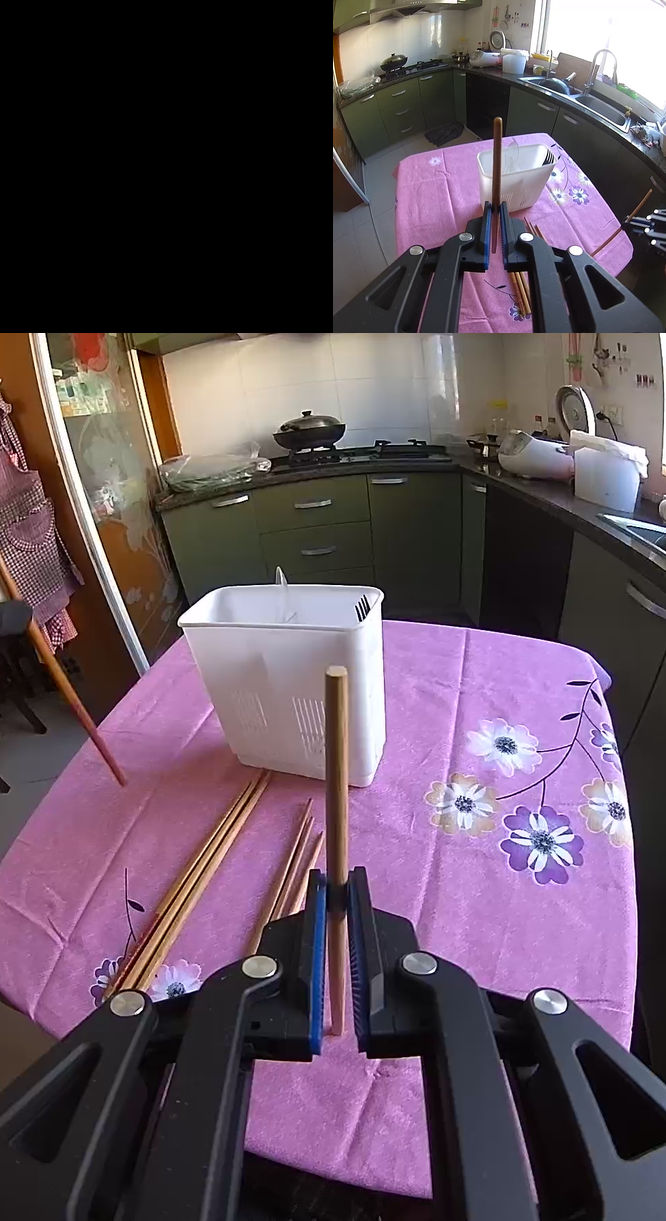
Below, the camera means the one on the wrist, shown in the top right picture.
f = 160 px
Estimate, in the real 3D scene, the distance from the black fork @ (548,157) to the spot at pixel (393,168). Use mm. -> 1573
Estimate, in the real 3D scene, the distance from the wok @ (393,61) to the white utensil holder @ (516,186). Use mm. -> 1715
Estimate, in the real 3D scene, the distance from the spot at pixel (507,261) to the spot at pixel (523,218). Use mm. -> 313
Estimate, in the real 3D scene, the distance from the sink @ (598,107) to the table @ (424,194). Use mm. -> 1206
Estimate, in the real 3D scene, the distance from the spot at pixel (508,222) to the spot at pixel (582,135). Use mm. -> 836
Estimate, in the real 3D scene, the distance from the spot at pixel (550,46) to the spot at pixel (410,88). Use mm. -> 1481
